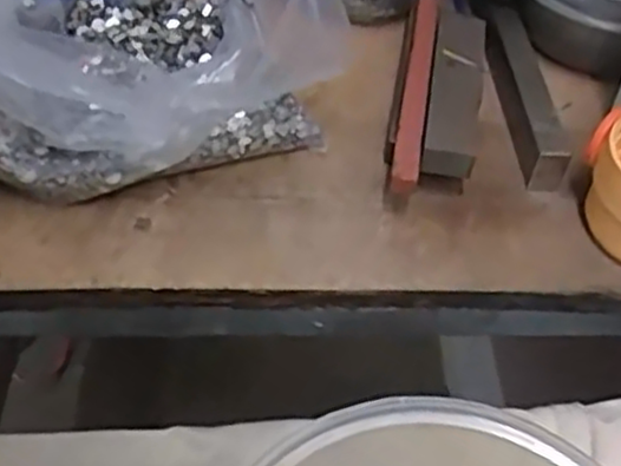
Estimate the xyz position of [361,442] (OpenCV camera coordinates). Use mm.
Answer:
(20, 80, 324)

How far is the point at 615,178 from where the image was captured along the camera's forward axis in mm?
348

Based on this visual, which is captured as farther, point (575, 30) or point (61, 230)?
point (575, 30)

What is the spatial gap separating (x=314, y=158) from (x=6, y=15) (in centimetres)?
15.7

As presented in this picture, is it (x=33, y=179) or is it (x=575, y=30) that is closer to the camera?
(x=33, y=179)

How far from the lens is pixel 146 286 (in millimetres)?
349

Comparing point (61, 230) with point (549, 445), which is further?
point (61, 230)

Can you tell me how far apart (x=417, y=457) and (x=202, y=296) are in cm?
11.0

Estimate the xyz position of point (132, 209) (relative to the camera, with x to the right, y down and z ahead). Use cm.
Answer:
(-7.8, -1.1, 37.5)

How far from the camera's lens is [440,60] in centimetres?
41.4

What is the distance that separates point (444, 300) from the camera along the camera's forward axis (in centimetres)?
36.4

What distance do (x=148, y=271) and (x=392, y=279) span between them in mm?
102

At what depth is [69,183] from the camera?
362mm

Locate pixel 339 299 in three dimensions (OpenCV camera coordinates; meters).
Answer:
(0.013, 0.028, 0.357)

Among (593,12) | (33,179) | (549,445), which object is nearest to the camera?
(549,445)

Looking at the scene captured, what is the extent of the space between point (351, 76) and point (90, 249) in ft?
0.55

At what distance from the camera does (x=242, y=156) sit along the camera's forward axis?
0.40m

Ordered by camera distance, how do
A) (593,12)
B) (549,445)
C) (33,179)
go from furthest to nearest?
(593,12) > (33,179) > (549,445)

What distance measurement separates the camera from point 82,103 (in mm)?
369

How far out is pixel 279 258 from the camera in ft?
1.19

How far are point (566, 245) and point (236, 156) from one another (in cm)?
16.0

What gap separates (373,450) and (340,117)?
0.17m

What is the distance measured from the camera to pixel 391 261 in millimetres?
366
